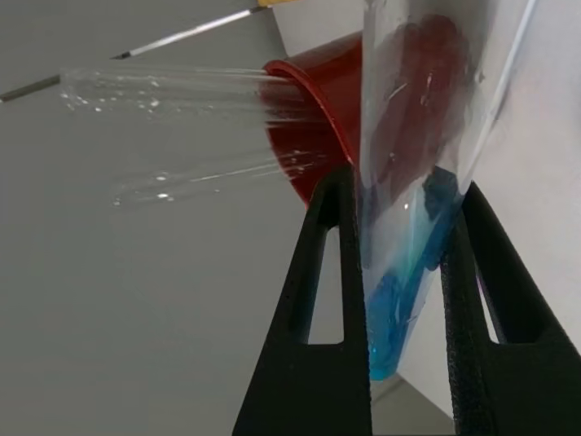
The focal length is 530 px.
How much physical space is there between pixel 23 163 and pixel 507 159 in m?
0.307

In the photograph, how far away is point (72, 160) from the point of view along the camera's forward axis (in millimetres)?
382

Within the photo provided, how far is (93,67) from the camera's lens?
370 mm

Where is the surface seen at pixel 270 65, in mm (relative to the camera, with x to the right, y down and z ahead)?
(-8, -65, 224)

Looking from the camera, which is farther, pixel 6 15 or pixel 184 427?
pixel 184 427

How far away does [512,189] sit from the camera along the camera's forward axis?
0.867 ft

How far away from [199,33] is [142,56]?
45 millimetres

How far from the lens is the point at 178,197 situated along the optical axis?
0.423m

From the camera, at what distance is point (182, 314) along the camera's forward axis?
45.2 centimetres

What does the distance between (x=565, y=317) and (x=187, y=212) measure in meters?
0.285

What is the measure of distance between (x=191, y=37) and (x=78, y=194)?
139 millimetres

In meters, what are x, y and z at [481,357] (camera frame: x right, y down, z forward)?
(0.029, 0.021, 0.076)

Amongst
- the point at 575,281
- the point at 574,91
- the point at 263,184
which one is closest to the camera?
the point at 574,91

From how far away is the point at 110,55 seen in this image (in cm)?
37.3

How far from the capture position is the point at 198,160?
0.421 m

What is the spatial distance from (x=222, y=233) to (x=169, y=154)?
80mm

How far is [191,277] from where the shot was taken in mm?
446

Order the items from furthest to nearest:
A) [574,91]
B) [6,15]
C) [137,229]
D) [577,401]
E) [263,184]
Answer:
[263,184]
[137,229]
[6,15]
[574,91]
[577,401]

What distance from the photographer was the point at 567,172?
0.741ft

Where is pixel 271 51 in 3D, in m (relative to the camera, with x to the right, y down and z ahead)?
(-0.014, -0.134, 0.423)

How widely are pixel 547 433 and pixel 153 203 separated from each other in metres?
0.379

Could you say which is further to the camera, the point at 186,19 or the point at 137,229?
the point at 137,229

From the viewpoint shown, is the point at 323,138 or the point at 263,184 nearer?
the point at 323,138
